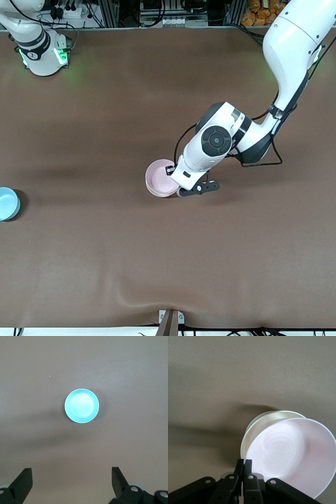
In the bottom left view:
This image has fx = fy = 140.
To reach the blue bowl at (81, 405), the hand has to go right.
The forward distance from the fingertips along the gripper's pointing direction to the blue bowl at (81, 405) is 35.9 cm.
